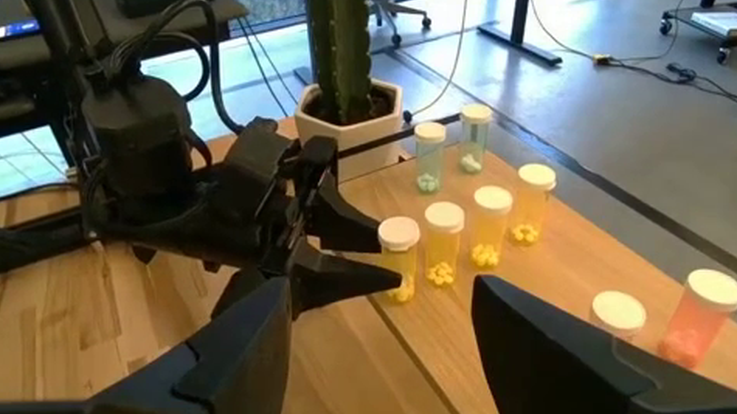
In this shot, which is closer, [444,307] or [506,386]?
[506,386]

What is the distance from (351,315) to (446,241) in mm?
224

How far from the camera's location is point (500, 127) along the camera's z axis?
246.5cm

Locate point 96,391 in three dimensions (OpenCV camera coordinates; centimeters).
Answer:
(-26.6, 18.0, 47.3)

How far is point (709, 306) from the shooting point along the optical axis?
283 millimetres

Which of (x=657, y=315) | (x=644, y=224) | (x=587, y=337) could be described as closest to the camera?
(x=587, y=337)

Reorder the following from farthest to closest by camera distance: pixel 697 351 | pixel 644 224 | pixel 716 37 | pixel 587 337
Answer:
pixel 716 37
pixel 644 224
pixel 697 351
pixel 587 337

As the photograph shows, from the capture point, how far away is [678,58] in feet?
9.72

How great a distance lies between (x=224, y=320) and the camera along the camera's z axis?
3.20 inches

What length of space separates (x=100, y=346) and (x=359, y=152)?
13.76 inches

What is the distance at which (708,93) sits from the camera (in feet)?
8.64

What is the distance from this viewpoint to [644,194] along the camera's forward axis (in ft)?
6.62

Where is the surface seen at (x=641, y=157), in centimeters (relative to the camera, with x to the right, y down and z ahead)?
(117.7, -21.5, 222.3)

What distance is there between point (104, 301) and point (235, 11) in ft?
2.10

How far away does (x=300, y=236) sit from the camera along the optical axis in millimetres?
337

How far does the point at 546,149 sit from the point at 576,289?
6.727ft

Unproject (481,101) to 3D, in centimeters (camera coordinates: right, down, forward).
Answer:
(59.2, -55.5, 267.3)

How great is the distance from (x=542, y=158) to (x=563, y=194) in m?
0.26

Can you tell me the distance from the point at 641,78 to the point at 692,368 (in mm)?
2917

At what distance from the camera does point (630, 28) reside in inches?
132.09

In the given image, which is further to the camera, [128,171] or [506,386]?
[128,171]

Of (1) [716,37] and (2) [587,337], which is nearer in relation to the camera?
(2) [587,337]

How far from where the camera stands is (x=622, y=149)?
2.28 meters
